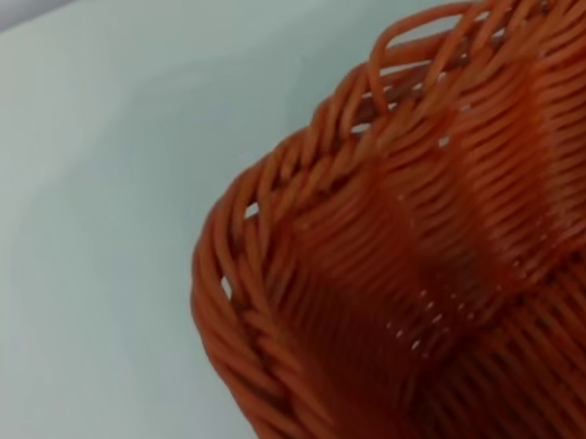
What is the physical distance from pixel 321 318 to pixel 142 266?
0.285 ft

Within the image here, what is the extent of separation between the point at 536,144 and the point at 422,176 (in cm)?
3.7

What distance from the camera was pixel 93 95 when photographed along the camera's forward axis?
1.091 ft

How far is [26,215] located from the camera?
31.2 centimetres

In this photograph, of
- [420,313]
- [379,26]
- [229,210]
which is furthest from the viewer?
[379,26]

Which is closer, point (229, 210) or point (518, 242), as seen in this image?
point (229, 210)

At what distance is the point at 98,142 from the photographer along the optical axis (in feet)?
1.057

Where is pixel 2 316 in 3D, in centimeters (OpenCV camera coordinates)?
(-8.8, 3.0, 29.6)

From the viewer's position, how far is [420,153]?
22.3cm

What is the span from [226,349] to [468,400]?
0.340 feet

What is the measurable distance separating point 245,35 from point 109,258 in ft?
0.304

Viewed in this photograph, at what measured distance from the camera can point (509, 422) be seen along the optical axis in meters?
0.257

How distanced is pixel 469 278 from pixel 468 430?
0.041m

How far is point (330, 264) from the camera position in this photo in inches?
8.98

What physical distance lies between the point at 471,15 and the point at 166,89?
0.449 ft

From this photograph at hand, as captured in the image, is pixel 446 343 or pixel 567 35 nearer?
pixel 567 35

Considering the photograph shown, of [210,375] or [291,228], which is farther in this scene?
[210,375]

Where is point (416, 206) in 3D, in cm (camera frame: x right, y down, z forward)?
(3.0, -0.3, 23.3)

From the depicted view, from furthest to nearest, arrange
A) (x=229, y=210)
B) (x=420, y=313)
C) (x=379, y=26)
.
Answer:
(x=379, y=26), (x=420, y=313), (x=229, y=210)

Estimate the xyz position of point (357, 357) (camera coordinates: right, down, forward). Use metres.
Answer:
(0.017, 0.036, 0.248)

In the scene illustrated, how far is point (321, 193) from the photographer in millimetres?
212

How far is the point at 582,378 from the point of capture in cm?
26.1

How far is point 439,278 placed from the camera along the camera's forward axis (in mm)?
258
